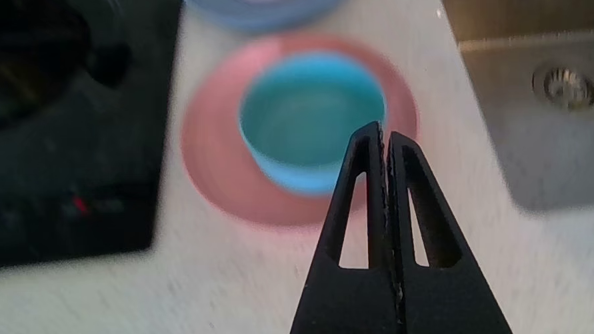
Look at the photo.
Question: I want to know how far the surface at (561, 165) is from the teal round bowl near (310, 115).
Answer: Roughly 0.425 m in a straight line.

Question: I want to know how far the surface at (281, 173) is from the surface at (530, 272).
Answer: Roughly 0.198 m in a straight line.

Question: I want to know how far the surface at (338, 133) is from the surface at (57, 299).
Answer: Roughly 0.255 m in a straight line.

